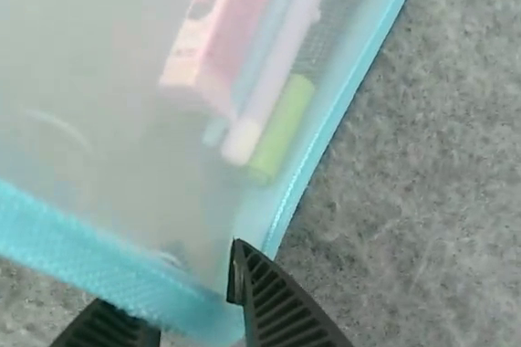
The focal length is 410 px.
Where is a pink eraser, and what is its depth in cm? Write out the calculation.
Location: (220, 26)
Edges: (182, 25), (247, 46)
Apparent size = √((247 - 182)² + (46 - 25)²) = 68 px
Actual size ≈ 2.5 cm
Distance = focal length × actual size / apparent size = 410 × 2.5 / 68 = 15.1 cm
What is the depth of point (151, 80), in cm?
14.8
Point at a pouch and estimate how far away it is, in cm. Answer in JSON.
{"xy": [132, 122], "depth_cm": 14.5}
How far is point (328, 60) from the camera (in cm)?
16.1
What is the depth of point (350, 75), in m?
0.163
